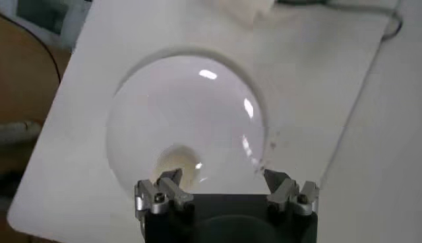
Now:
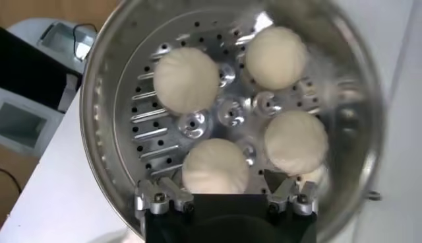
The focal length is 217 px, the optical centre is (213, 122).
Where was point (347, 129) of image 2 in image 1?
out of view
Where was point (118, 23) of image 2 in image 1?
out of view
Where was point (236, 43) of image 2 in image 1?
out of view
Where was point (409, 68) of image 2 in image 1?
out of view
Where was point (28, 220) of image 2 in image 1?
[99, 33]
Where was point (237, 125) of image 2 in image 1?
out of view
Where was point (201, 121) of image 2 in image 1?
out of view
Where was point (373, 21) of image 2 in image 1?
out of view
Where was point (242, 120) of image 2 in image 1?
out of view
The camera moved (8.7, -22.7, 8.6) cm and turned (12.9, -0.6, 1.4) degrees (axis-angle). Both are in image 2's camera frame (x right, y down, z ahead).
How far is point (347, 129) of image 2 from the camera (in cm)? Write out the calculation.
Same point in image 1: out of view, so can't triangulate
Estimated depth ≈ 24.4 cm
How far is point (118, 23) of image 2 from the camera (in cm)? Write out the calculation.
Same point in image 1: out of view, so can't triangulate
Estimated depth ≈ 20.3 cm
